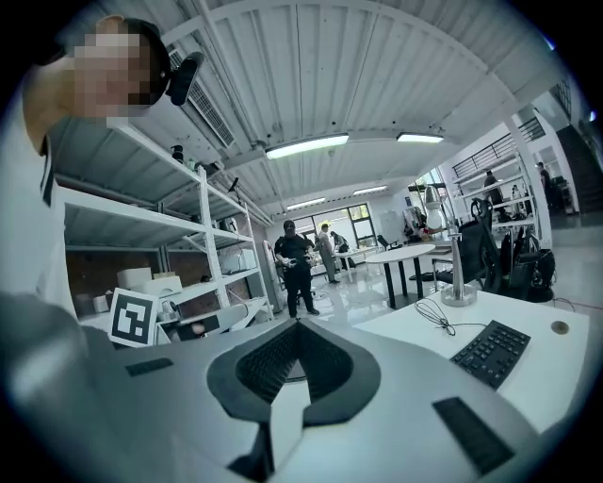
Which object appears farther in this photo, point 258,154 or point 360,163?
point 360,163

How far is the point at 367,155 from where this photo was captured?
2.783m

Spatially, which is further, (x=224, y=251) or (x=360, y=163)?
(x=360, y=163)

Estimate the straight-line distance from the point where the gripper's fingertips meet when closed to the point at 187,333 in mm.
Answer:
155

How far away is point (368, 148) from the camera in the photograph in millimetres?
2551

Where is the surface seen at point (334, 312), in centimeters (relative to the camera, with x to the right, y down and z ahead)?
(56.9, 108.9, 221.7)

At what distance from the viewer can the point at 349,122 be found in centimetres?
180.5

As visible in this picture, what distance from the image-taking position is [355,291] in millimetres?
2905

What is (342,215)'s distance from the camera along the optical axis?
187.02 inches

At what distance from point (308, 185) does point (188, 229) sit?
357.5 centimetres

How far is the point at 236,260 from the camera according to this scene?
1547 mm

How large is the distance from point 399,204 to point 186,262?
636.8 centimetres

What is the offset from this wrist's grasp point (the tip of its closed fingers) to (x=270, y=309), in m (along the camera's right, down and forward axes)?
(-0.410, 0.852, 1.836)

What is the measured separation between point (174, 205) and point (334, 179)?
12.534 feet

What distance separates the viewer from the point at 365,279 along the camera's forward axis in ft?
11.251

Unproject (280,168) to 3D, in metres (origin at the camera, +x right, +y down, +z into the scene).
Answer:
(-0.410, -1.660, 2.762)

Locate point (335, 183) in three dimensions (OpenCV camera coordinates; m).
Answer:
(1.051, -1.856, 3.878)

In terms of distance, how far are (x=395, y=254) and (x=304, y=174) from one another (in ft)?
8.634

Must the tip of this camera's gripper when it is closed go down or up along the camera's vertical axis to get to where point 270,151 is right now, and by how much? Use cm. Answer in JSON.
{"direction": "up", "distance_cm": 133.9}

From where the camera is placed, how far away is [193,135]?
107.4cm

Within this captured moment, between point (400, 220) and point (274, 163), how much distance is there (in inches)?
198.36

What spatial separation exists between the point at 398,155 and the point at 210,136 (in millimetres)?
4007

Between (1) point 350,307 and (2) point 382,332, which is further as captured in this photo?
(1) point 350,307

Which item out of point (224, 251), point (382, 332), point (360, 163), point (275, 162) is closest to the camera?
point (382, 332)

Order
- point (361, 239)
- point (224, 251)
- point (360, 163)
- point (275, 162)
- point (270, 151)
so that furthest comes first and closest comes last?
point (361, 239) → point (360, 163) → point (275, 162) → point (224, 251) → point (270, 151)

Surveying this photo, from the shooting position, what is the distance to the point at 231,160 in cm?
200.2

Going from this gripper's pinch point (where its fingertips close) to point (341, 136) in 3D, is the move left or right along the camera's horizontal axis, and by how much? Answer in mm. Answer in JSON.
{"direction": "right", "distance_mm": 596}
